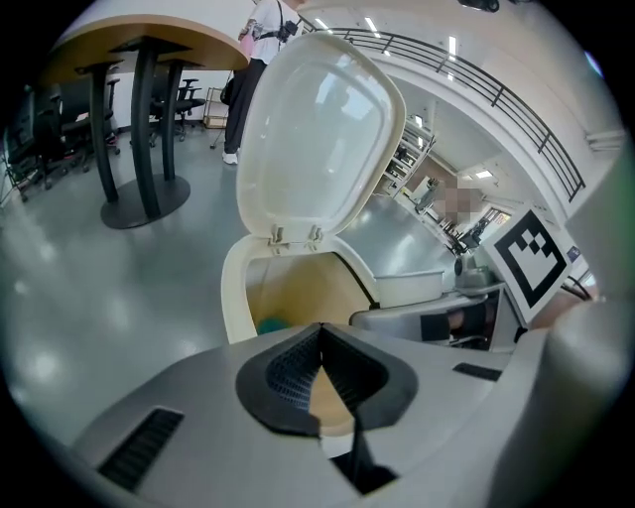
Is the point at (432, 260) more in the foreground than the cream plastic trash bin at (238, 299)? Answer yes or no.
No.
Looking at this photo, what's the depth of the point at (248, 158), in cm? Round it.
12 cm.
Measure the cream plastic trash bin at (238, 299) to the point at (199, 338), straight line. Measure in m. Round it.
0.41 m.
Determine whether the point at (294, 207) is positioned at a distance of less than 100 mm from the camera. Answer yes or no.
No.
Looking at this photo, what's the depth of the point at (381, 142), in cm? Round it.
17 cm.
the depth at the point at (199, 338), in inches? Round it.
14 in.
